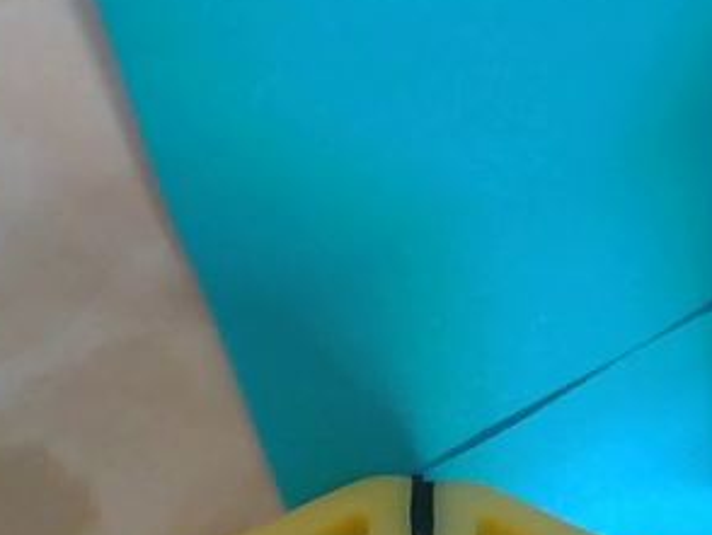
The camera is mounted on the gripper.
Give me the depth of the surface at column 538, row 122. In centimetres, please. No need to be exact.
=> 9 centimetres.
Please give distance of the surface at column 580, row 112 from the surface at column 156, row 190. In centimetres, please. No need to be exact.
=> 4 centimetres.
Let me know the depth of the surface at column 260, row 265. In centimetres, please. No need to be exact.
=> 9 centimetres.
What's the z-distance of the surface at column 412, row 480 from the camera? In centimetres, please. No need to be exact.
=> 9 centimetres.
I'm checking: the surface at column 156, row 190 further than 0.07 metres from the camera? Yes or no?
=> Yes.
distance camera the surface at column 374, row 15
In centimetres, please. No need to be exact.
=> 9 centimetres.
